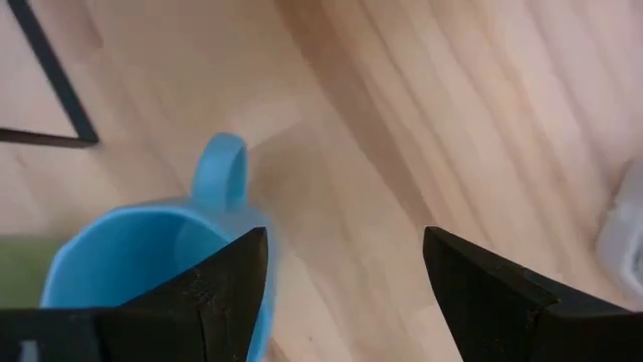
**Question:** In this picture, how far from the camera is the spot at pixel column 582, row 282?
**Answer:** approximately 0.224 m

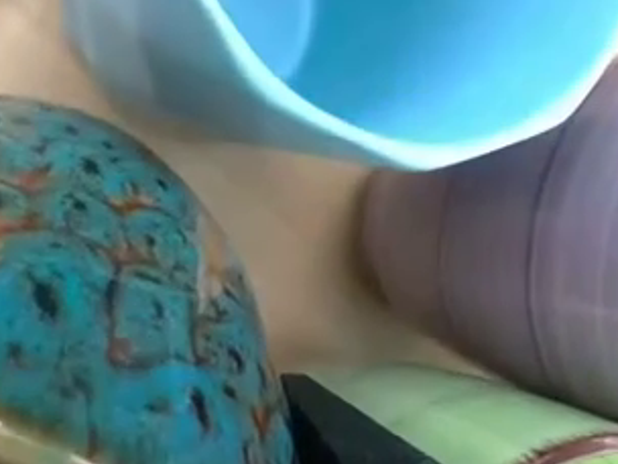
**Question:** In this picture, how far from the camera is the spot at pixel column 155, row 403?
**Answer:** approximately 0.061 m

